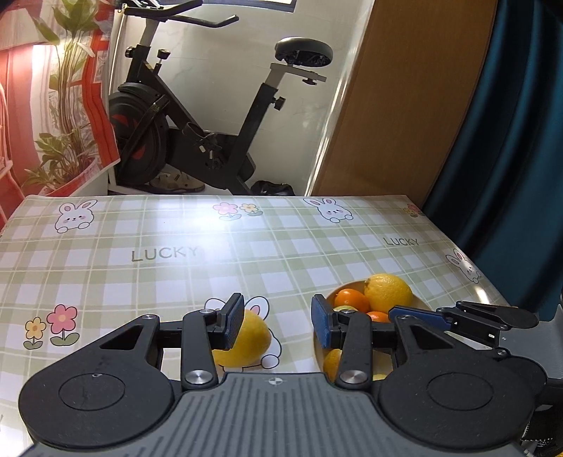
In camera coordinates, the spot at 265,188 has a depth of 129.9 cm.
Out of the spot at 174,24 and the spot at 226,210, closest to the camera is the spot at 226,210.
From the viewpoint of this photo, the spot at 128,137 is 97.7 cm away.
The distance from the camera to the spot at 255,53 comes out to 99.3 cm.
Measured from the camera, the spot at 276,287 is 31.9 cm away.
The spot at 338,225 lies at roughly 45.8 cm from the camera.
